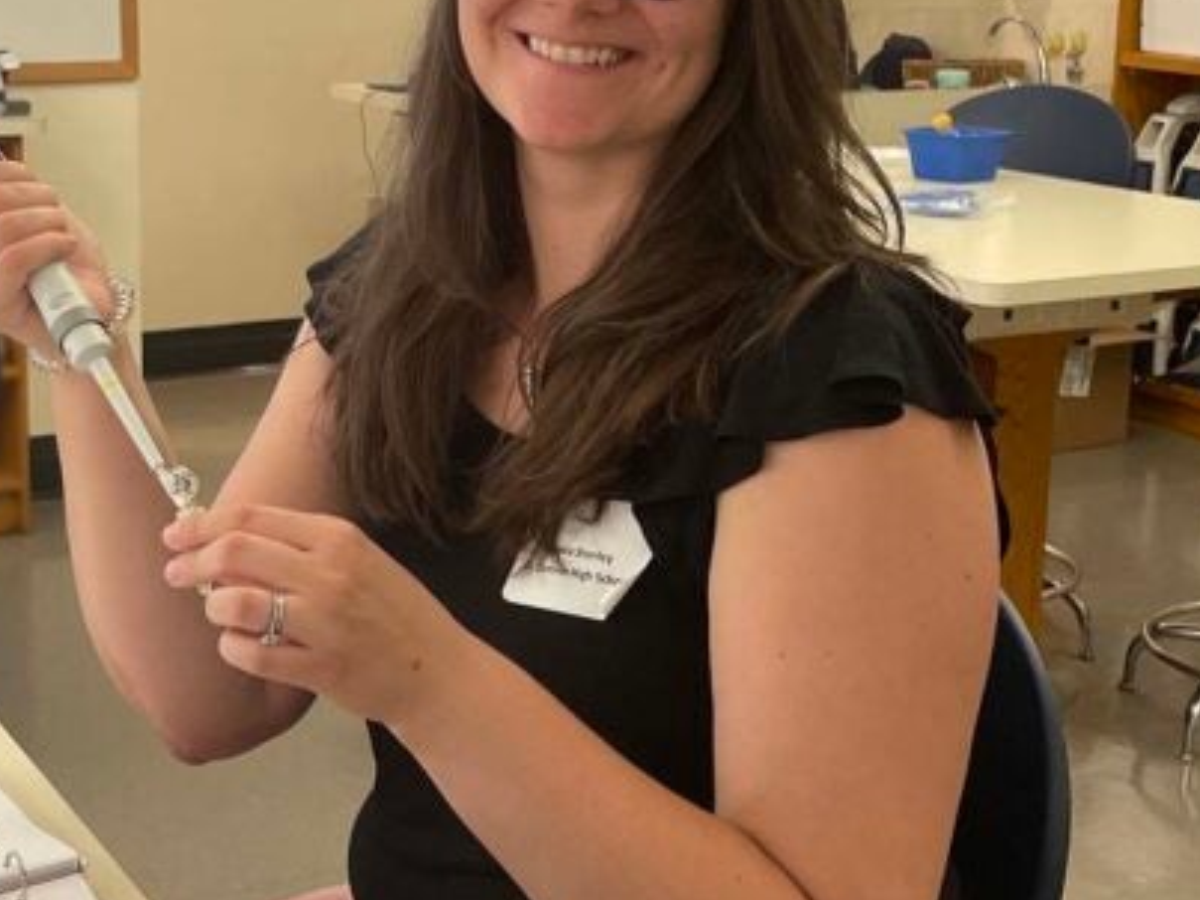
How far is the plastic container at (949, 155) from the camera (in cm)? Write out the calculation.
Edge pixels: (906, 151), (1006, 151)
Physical size: about 16.7 cm
Size in the image = 1006 - 906 = 100 px
Focal length: about 1890 px
Depth = focal length * physical size / size in the image = 1890 * 16.7 / 100 = 315.6 cm
